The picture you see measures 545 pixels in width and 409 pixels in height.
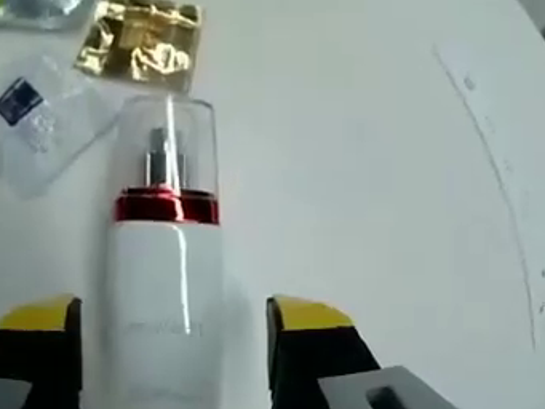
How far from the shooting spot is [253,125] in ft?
0.566

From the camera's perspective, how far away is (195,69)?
0.553 feet

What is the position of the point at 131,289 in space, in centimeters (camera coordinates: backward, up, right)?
(-9.8, -2.8, -4.2)

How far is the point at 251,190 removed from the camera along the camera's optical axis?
16.3 centimetres

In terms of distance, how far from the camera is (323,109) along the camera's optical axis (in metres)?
0.193

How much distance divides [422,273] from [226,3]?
0.209 meters

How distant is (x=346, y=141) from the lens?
0.634 ft

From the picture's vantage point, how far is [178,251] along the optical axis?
105mm

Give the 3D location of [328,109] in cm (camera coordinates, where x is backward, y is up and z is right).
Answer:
(-19.5, 5.4, 3.5)

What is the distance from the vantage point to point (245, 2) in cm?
19.7

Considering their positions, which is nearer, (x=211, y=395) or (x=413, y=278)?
(x=211, y=395)

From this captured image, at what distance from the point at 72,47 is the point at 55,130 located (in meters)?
0.052

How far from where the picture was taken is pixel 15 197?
11.9cm

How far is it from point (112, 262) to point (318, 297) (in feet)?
0.330

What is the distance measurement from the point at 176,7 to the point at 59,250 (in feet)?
0.507

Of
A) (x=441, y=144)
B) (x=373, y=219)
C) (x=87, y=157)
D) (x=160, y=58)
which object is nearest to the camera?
(x=87, y=157)

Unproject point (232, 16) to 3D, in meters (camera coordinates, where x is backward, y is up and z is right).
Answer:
(-0.189, 0.117, -0.020)

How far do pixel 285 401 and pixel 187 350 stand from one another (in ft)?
0.123

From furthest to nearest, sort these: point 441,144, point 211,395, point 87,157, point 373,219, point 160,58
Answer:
point 441,144, point 373,219, point 160,58, point 87,157, point 211,395

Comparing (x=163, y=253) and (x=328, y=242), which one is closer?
(x=163, y=253)

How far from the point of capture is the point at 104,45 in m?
0.151

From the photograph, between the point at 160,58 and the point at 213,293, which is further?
the point at 160,58

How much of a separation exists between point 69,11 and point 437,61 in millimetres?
293
